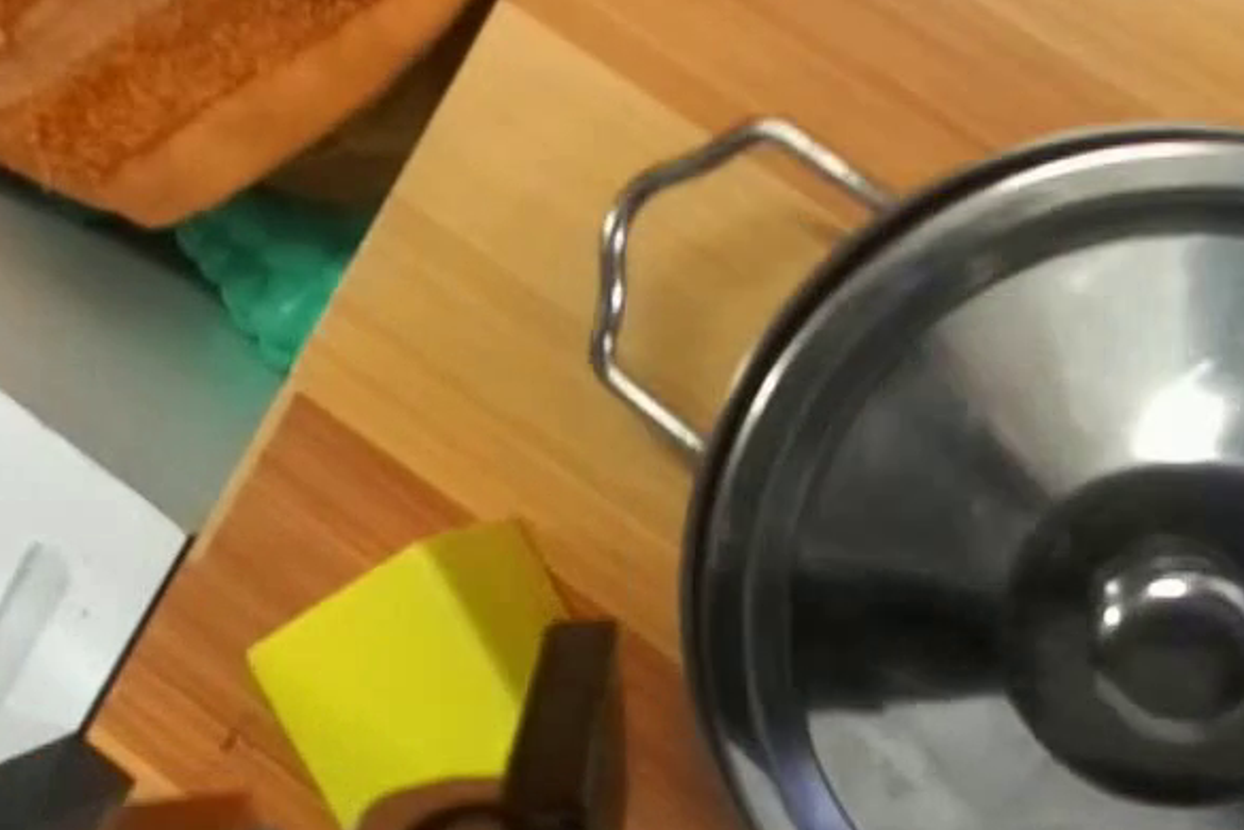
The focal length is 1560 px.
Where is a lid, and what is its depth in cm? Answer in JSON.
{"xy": [1055, 388], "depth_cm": 17.0}
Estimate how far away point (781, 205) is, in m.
0.204
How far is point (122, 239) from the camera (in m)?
0.289
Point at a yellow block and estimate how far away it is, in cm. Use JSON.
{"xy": [415, 654], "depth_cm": 18.6}
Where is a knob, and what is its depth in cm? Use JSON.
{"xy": [1183, 641], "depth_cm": 17.1}
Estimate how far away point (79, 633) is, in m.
0.231
